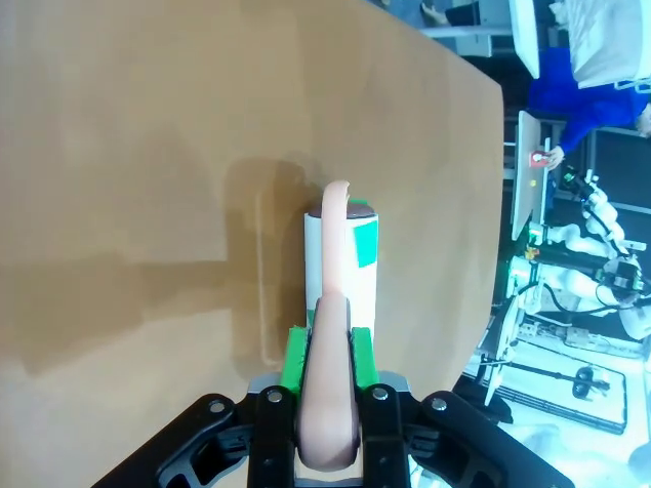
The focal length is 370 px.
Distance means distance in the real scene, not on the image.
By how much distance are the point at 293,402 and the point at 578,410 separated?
386.6 centimetres

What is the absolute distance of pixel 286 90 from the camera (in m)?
0.20

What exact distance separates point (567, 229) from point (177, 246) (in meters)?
2.56

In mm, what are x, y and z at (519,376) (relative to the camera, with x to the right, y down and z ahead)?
(1963, 1334, 3243)

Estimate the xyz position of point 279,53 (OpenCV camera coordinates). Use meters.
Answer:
(-0.026, -0.107, 0.189)

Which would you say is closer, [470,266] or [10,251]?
[10,251]

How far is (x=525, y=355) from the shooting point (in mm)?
3633

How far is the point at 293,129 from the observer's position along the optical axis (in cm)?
20.9

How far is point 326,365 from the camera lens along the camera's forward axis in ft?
0.38

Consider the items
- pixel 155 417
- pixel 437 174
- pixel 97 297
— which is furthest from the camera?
pixel 437 174

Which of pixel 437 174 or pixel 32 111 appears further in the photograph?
pixel 437 174

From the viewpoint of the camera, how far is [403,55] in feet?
1.01

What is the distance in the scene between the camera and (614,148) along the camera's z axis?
311.9cm

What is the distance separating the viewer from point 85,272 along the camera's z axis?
124 millimetres

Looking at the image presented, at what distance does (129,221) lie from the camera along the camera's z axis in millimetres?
138

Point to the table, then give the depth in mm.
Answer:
(153, 204), 145 mm

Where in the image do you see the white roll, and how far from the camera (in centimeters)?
(341, 270), 16.2 centimeters

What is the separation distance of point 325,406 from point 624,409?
4.17 metres

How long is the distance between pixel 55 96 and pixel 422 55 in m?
0.34
